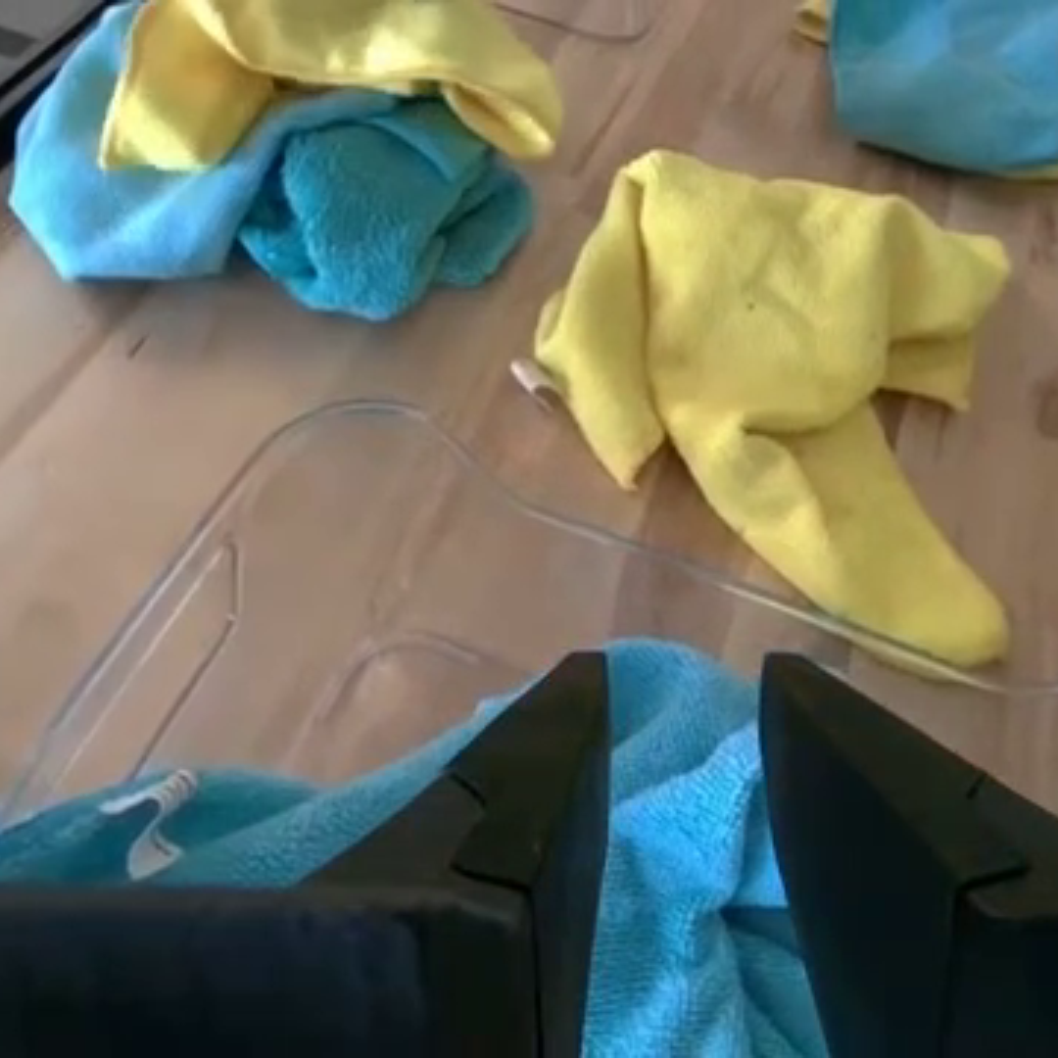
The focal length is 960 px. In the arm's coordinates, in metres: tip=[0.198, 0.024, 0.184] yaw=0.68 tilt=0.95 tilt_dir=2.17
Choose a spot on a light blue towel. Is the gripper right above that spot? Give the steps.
Light blue towel: pixel (697, 971)
Going straight down, the gripper lands at: (576, 988)
Gap right in the picture ≈ 0.027 m
Gap up in the picture ≈ -0.004 m
Picture right, in the arm's axes = (cos(yaw), sin(yaw)) = (cos(0.68), sin(0.68)) = (0.778, 0.629)
Picture up, in the arm's axes = (-sin(yaw), cos(yaw)) = (-0.629, 0.778)
Move = gap right * picture right + gap up * picture up = 0.027 * (0.778, 0.629) + (-0.004) * (-0.629, 0.778) = (0.024, 0.014) m
Target = tip + move = (0.198, 0.024) + (0.024, 0.014) = (0.222, 0.038) m
Length of the move = sqrt(0.024^2 + 0.014^2) = 0.028 m
Lined up (within 0.02 m)? 0.028 >= 0.02, so no
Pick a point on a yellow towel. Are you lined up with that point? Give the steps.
Yellow towel: pixel (768, 298)
Going straight down, the gripper lands at: (576, 988)
Gap right in the picture ≈ 0.071 m
Gap up in the picture ≈ 0.246 m
Picture right, in the arm's axes = (cos(yaw), sin(yaw)) = (cos(0.68), sin(0.68)) = (0.778, 0.629)
Picture up, in the arm's axes = (-sin(yaw), cos(yaw)) = (-0.629, 0.778)
Move = gap right * picture right + gap up * picture up = 0.071 * (0.778, 0.629) + 0.246 * (-0.629, 0.778) = (-0.099, 0.236) m
Target = tip + move = (0.198, 0.024) + (-0.099, 0.236) = (0.099, 0.260) m
Length of the move = sqrt((-0.099)^2 + 0.236^2) = 0.256 m
Lined up (within 0.02 m)? 0.256 >= 0.02, so no
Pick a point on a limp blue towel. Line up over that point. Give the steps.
Limp blue towel: pixel (389, 216)
Going straight down, the gripper lands at: (576, 988)
Gap right in the picture ≈ -0.079 m
Gap up in the picture ≈ 0.260 m
Picture right, in the arm's axes = (cos(yaw), sin(yaw)) = (cos(0.68), sin(0.68)) = (0.778, 0.629)
Picture up, in the arm's axes = (-sin(yaw), cos(yaw)) = (-0.629, 0.778)
Move = gap right * picture right + gap up * picture up = -0.079 * (0.778, 0.629) + 0.260 * (-0.629, 0.778) = (-0.225, 0.153) m
Target = tip + move = (0.198, 0.024) + (-0.225, 0.153) = (-0.027, 0.177) m
Length of the move = sqrt((-0.225)^2 + 0.153^2) = 0.272 m
Lined up already (within 0.02 m)? 0.272 >= 0.02, so no
